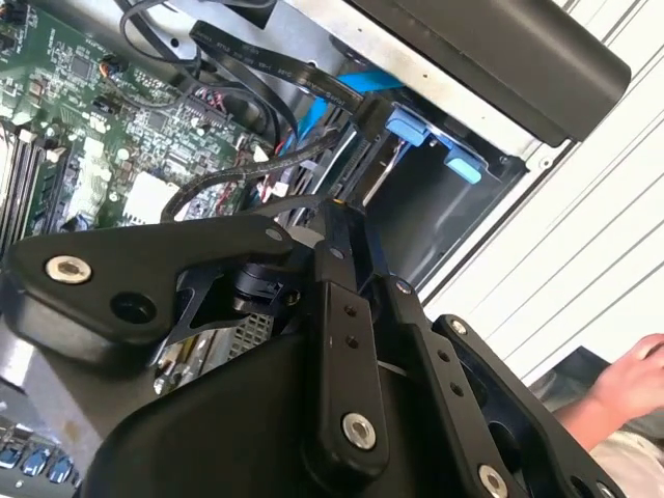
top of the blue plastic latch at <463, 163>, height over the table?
6.1 inches
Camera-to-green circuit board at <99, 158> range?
12.6 inches
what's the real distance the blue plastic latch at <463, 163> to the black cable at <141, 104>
9.4 inches
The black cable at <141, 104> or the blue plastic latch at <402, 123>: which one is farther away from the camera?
the black cable
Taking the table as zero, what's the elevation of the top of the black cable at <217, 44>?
7.1 inches
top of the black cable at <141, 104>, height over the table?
1.0 inches
